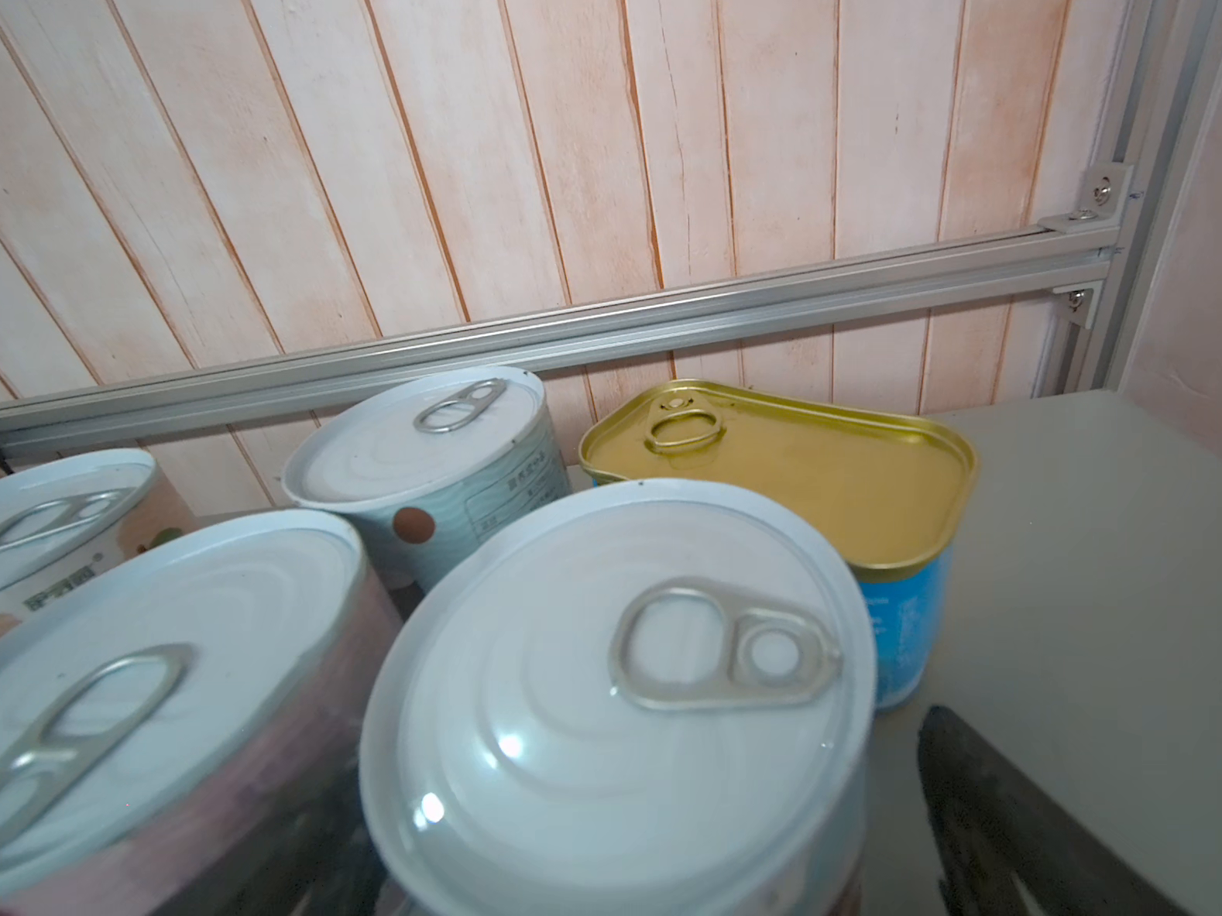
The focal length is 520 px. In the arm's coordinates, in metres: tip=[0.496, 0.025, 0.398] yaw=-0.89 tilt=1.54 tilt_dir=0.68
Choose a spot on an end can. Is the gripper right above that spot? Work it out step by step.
End can: pixel (621, 711)
Going straight down, the gripper lands at: (654, 737)
Error right in the image ≈ 0.000 m
Error up in the image ≈ -0.014 m (as if seen from straight overhead; perspective puts the point's pixel above the landing spot)
Image right, in the arm's axes = (cos(yaw), sin(yaw)) = (cos(-0.89), sin(-0.89)) = (0.629, -0.777)
Image up, in the arm's axes = (-sin(yaw), cos(yaw)) = (0.777, 0.629)
Move = error right × image right + error up × image up = 0.000 × (0.629, -0.777) + (-0.014) × (0.777, 0.629) = (-0.011, -0.009) m
New position = tip + move = (0.496, 0.025) + (-0.011, -0.009) = (0.485, 0.016) m
Length of the move = √((-0.011)² + (-0.009)²) = 0.014 m
Lined up (within 0.02 m)? 0.014 < 0.02, so yes
